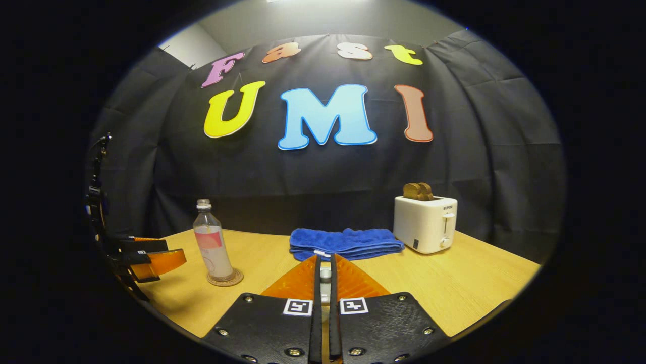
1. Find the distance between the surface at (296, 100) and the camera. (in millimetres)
Somewhere near 613 millimetres.
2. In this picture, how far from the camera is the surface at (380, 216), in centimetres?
Roughly 58.9 centimetres from the viewpoint.
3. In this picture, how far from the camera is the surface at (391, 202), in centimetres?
It's 58.5 centimetres away.
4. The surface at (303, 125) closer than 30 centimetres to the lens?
No.
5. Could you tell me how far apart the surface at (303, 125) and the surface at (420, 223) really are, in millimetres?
About 570 millimetres, straight-line.
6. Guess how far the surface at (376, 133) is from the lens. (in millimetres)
About 583 millimetres from the camera.
